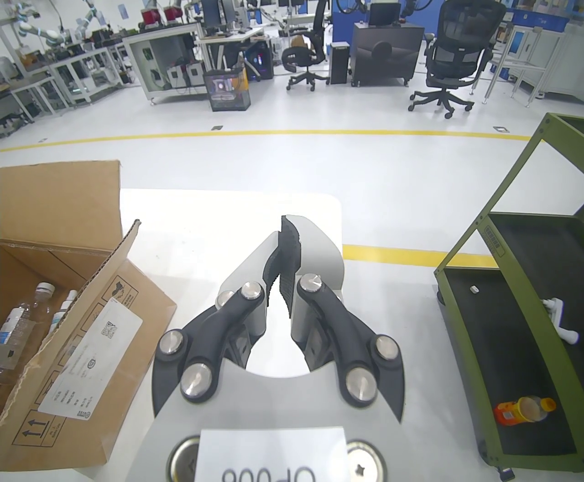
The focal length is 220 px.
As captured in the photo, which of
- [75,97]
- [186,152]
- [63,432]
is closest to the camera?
[63,432]

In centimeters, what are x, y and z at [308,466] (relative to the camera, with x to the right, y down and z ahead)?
(0.5, 4.8, 4.2)

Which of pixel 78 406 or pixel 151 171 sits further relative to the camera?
pixel 151 171

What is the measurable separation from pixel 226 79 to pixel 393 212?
2.023 metres

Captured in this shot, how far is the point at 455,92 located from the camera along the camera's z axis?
203.6 cm

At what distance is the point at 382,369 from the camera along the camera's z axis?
62mm

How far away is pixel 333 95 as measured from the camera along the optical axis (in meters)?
2.215

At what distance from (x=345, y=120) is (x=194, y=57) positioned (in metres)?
2.090

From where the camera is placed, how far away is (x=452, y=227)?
3.541 feet

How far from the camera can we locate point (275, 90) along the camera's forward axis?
246.2 centimetres

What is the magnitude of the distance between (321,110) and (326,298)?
2.297 metres

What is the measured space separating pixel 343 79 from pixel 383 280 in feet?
8.193

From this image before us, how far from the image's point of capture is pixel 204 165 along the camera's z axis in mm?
1581

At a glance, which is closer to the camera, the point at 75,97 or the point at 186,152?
the point at 186,152

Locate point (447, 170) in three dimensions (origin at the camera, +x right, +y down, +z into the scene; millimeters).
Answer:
(1070, -416, 1357)

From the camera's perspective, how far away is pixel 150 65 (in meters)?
2.601

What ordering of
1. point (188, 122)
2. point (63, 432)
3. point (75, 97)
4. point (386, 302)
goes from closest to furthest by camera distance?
point (63, 432), point (386, 302), point (188, 122), point (75, 97)

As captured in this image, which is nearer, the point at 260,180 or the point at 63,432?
the point at 63,432

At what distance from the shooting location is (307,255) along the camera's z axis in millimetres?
103

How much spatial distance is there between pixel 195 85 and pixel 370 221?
8.613 feet

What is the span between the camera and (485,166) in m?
1.355

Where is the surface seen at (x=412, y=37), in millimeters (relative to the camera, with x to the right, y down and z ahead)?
(1311, -1990, 2007)

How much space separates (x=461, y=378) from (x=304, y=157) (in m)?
1.432
